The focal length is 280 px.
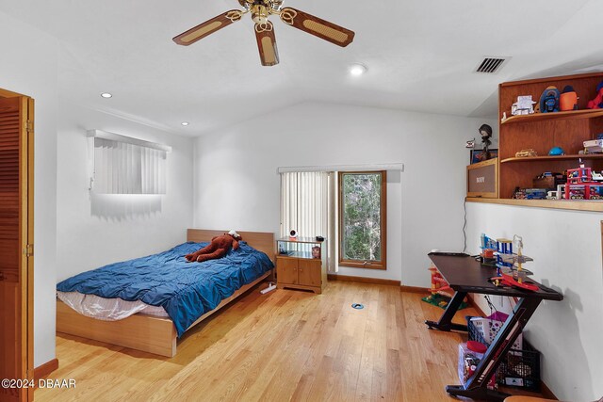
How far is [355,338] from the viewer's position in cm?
268

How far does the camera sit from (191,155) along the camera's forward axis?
511 centimetres

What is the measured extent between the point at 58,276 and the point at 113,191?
3.64 feet

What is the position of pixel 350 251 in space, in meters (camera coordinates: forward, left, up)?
(4.43, -0.77, -0.81)

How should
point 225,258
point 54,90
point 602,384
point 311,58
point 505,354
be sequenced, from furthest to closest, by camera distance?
point 225,258 > point 311,58 > point 54,90 > point 505,354 > point 602,384

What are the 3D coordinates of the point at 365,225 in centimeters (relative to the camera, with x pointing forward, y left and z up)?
(434, -99, -38)

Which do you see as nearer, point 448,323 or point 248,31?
point 248,31

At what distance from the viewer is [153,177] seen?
13.8 feet

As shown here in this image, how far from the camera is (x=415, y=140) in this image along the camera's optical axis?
3922 millimetres

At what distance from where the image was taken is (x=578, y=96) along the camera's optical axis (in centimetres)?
258

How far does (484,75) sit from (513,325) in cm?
214

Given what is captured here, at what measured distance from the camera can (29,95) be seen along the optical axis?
6.63ft

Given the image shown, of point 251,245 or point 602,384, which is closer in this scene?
point 602,384

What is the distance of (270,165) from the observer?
4.58 meters

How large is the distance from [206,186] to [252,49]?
2.92m

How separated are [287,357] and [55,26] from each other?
3130 millimetres

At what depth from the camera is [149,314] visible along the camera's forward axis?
8.05 feet

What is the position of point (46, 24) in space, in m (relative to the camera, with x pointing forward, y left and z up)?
(2.02, 1.85, 1.28)

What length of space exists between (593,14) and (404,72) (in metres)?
1.31

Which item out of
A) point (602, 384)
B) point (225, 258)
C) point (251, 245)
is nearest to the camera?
point (602, 384)

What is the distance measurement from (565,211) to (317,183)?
9.78 ft

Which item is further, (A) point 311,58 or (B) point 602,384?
(A) point 311,58

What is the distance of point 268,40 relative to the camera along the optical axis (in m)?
1.49
